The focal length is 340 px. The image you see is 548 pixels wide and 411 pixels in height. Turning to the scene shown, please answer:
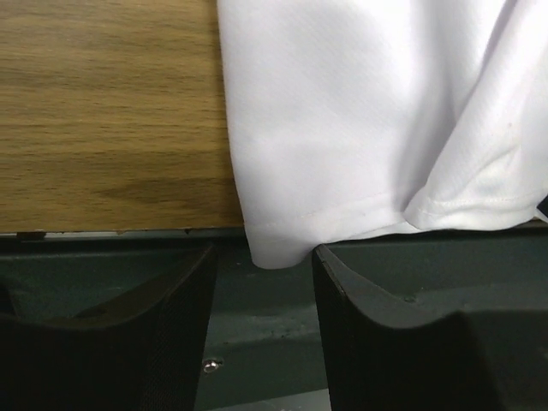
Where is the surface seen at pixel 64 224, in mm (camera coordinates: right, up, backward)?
(-81, -6, -127)

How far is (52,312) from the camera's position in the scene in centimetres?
14.5

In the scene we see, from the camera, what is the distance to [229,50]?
10.8cm

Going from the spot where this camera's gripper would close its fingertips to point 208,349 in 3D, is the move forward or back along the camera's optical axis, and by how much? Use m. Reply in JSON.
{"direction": "forward", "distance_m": 0.033}

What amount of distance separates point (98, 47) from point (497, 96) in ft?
0.447

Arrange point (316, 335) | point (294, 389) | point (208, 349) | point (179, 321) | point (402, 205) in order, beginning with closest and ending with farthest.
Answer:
1. point (179, 321)
2. point (402, 205)
3. point (208, 349)
4. point (316, 335)
5. point (294, 389)

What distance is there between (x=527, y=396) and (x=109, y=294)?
15.5 centimetres

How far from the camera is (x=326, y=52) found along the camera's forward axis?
11.8 cm

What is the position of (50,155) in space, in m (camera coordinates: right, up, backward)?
(-0.077, 0.018, -0.113)

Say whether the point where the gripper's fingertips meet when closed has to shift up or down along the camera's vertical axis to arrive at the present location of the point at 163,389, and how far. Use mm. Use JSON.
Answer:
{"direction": "down", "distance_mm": 26}

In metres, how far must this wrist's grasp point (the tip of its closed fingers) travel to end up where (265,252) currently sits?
0.005

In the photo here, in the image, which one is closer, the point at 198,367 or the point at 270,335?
the point at 198,367

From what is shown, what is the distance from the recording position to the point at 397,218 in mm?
159

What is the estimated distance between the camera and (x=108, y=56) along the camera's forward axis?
0.103 m

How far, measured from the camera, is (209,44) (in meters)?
0.108

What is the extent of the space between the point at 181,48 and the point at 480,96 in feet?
0.355

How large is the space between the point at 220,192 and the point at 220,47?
0.177 ft

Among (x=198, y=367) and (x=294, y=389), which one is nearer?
(x=198, y=367)

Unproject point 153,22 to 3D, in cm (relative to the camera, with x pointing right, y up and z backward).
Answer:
(-3.7, 5.7, -10.1)

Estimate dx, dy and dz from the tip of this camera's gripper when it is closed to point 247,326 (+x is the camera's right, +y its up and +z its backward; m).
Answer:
(-0.009, -0.045, -0.033)

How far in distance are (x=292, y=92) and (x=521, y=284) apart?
0.225m

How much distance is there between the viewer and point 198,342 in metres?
0.115

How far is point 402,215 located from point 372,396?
107mm

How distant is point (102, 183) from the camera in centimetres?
12.3

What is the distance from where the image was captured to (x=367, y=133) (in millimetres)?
139

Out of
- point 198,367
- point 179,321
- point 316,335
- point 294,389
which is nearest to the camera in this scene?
point 179,321

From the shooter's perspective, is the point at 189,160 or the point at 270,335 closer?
the point at 189,160
